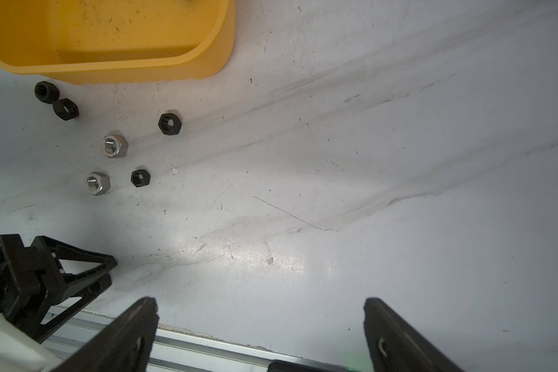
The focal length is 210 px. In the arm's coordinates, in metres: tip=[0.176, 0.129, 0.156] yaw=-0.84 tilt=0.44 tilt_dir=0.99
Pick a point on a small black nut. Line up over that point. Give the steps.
Small black nut: pixel (45, 90)
Spot straight below the gripper: (277, 231)
Offset right in the image ≈ -0.285 m
Offset up in the image ≈ 0.154 m
Image right, in the arm's axes = (cos(yaw), sin(yaw)) = (cos(-0.84), sin(-0.84)) = (0.667, -0.745)
Image up, in the arm's axes = (-sin(yaw), cos(yaw)) = (0.745, 0.667)
Move = offset right × image right + offset up × image up = -0.285 × (0.667, -0.745) + 0.154 × (0.745, 0.667) = (-0.075, 0.315) m
New position = tip + move = (0.176, 0.129) + (-0.075, 0.315) = (0.101, 0.444) m
Distance to move = √((-0.075)² + 0.315²) = 0.324 m
Lined up before the move (within 0.02 m)? 0.324 ≥ 0.02, so no
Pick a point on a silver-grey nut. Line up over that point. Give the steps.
Silver-grey nut: pixel (96, 181)
Spot straight below the gripper: (277, 231)
Offset right in the image ≈ -0.221 m
Offset up in the image ≈ 0.050 m
Image right, in the arm's axes = (cos(yaw), sin(yaw)) = (cos(-0.84), sin(-0.84)) = (0.667, -0.745)
Image up, in the arm's axes = (-sin(yaw), cos(yaw)) = (0.745, 0.667)
Move = offset right × image right + offset up × image up = -0.221 × (0.667, -0.745) + 0.050 × (0.745, 0.667) = (-0.110, 0.198) m
New position = tip + move = (0.176, 0.129) + (-0.110, 0.198) = (0.066, 0.327) m
Distance to move = √((-0.110)² + 0.198²) = 0.227 m
Lined up before the move (within 0.02 m)? 0.227 ≥ 0.02, so no
